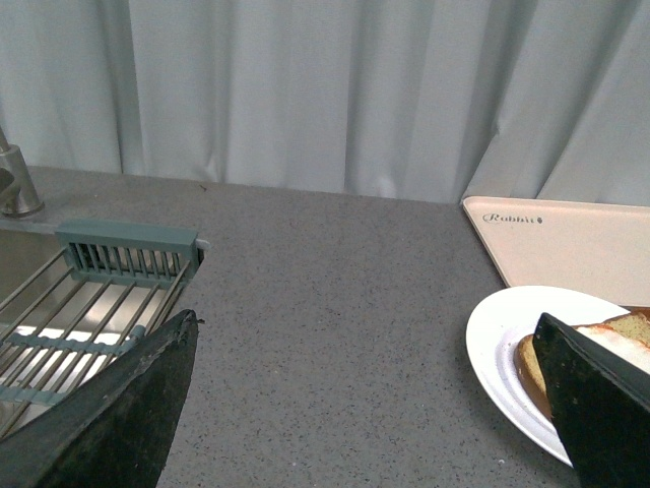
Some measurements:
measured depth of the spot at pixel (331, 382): 0.370 m
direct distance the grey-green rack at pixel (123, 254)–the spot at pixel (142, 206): 0.125 m
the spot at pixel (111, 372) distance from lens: 0.074 m
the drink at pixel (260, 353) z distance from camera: not visible
